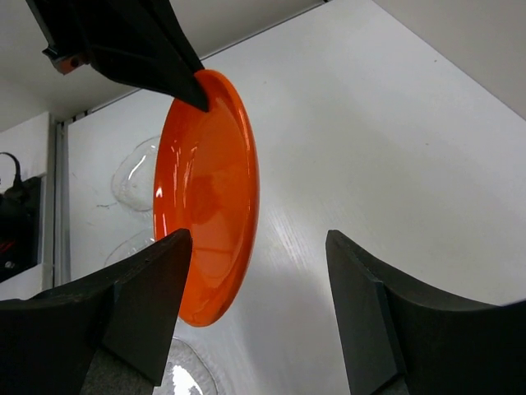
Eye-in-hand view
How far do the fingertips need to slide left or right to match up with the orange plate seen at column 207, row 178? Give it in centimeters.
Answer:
left 3.7
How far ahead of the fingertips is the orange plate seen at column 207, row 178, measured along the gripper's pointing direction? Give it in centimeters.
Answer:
6.6
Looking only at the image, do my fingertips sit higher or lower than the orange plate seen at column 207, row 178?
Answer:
lower
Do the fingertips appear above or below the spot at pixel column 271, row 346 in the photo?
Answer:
above
